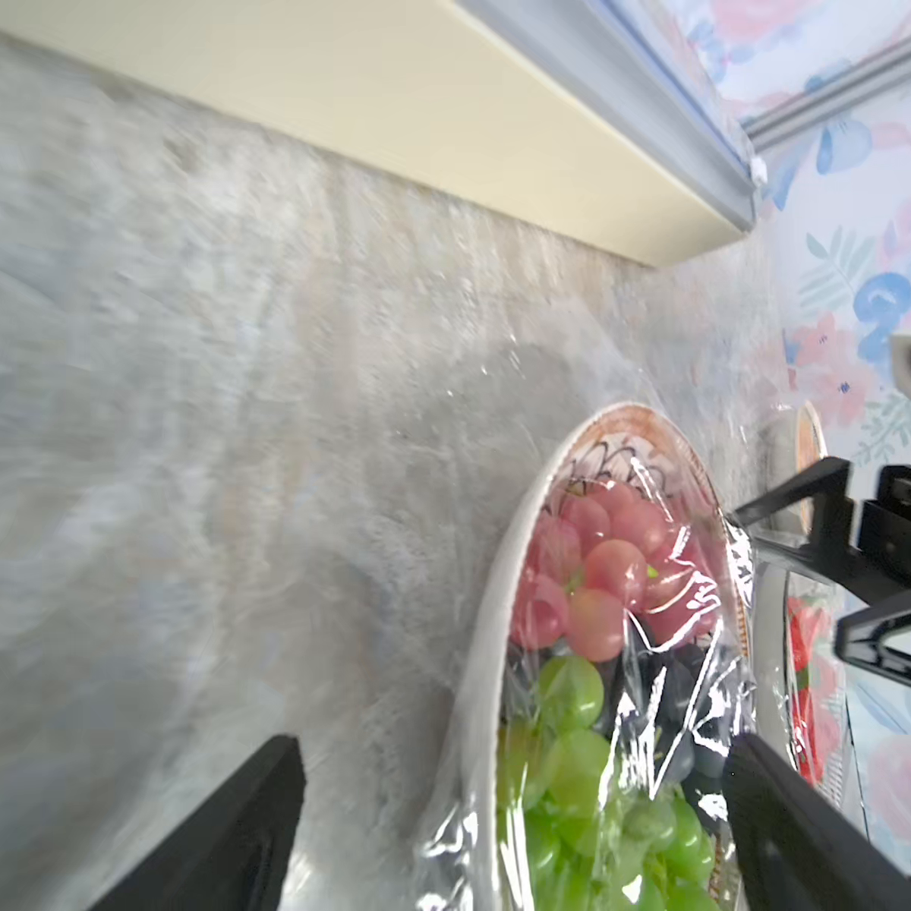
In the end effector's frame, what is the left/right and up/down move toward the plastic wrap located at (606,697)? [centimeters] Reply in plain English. Aligning the claw with the plastic wrap located at (606,697) in the gripper's own frame takes 2.3 cm right and 2.3 cm down.
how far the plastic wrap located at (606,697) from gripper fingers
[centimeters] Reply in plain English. Measured at the fingertips, my distance to the plastic wrap located at (606,697) is 4.5 cm.
